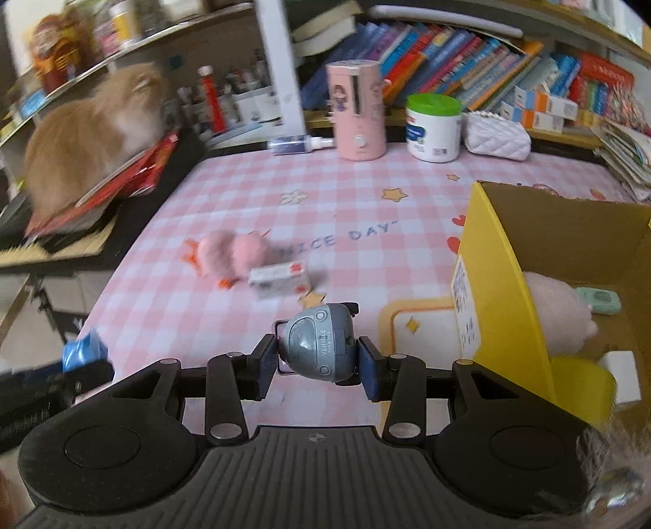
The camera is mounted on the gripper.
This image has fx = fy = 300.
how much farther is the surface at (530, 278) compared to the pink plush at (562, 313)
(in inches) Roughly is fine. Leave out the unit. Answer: 1
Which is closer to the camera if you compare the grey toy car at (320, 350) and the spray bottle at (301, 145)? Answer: grey toy car
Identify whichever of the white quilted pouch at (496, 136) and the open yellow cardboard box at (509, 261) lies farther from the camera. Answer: white quilted pouch
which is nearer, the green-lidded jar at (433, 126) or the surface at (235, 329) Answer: surface at (235, 329)
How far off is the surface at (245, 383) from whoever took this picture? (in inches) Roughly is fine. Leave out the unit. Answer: 4
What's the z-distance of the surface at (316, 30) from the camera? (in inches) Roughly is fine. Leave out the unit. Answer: 16
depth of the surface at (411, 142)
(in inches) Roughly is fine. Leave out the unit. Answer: 17
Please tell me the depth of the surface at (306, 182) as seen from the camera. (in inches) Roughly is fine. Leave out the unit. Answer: 17
